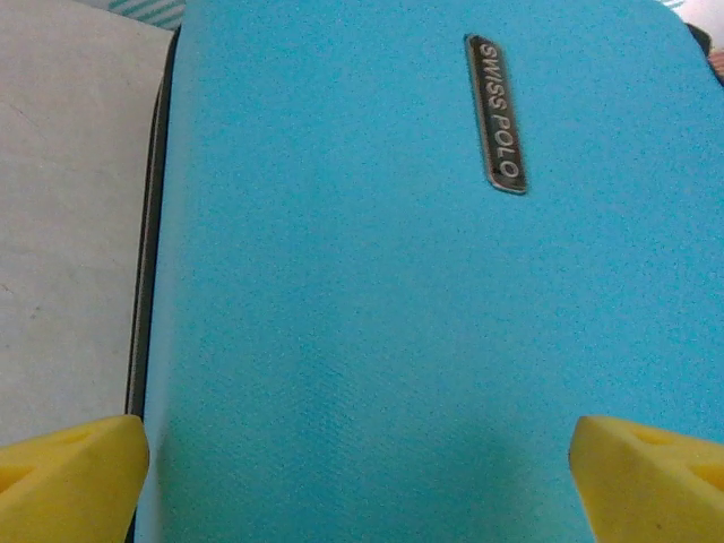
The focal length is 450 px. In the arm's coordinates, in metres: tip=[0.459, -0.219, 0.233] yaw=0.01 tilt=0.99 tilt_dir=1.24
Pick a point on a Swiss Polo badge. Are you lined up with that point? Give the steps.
Swiss Polo badge: pixel (496, 113)
Spot straight below the gripper: (345, 443)
Offset right in the image ≈ 0.048 m
Offset up in the image ≈ 0.105 m
Image right, in the arm's axes = (cos(yaw), sin(yaw)) = (cos(0.01), sin(0.01)) = (1.000, 0.010)
Image up, in the arm's axes = (-sin(yaw), cos(yaw)) = (-0.010, 1.000)
Move = offset right × image right + offset up × image up = 0.048 × (1.000, 0.010) + 0.105 × (-0.010, 1.000) = (0.047, 0.105) m
Goal = tip + move = (0.459, -0.219) + (0.047, 0.105) = (0.506, -0.114) m
Distance to move = √(0.047² + 0.105²) = 0.115 m
Lined up (within 0.02 m)? 0.115 ≥ 0.02, so no
